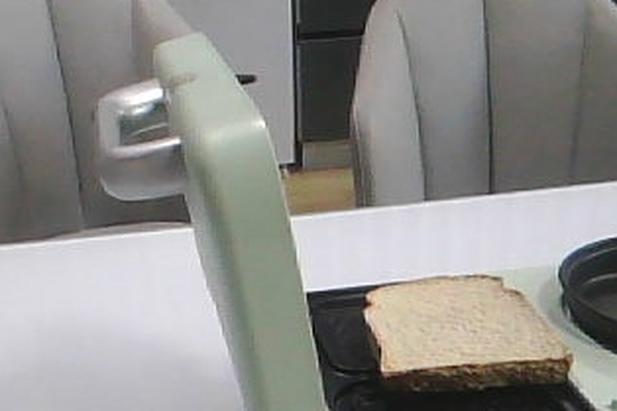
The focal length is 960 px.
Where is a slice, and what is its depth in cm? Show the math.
Location: (450, 333)
Endpoints: (373, 337), (551, 328)
Apparent size = sqrt((551 - 373)**2 + (337 - 328)**2) = 178 px
Real size ~ 10.4 cm
Depth = focal length * real size / apparent size = 960 * 10.4 / 178 = 56.1 cm
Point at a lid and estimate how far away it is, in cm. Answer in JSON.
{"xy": [236, 201], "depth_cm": 36.0}
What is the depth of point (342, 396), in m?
0.541
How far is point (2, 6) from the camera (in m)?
1.665
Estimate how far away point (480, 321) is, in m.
0.585
